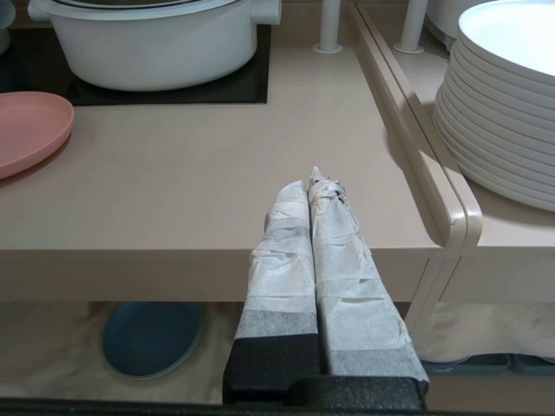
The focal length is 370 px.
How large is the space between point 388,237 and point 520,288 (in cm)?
14.7

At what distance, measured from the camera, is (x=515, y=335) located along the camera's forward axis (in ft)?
1.906

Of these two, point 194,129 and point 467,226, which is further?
point 194,129

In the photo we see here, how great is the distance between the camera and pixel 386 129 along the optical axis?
0.438 metres

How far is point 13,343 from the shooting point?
2.246ft

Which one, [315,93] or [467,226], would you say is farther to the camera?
[315,93]

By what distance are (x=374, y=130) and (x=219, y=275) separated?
0.826ft

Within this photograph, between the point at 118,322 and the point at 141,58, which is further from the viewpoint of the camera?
the point at 118,322

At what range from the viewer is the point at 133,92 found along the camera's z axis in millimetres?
518

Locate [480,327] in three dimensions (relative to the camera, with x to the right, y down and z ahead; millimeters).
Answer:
(308, 181, 559)

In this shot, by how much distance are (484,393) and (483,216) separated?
49.6 cm

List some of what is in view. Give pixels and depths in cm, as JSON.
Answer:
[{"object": "blue plate", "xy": [151, 338], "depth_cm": 66.2}]

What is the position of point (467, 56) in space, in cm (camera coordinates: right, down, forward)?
(17.2, -13.8, 33.4)

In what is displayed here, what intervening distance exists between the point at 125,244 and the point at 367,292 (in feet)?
0.907

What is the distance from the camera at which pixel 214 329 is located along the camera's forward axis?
0.667 metres

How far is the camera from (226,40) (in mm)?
518

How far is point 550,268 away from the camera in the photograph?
12.83 inches

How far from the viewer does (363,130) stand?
0.441m
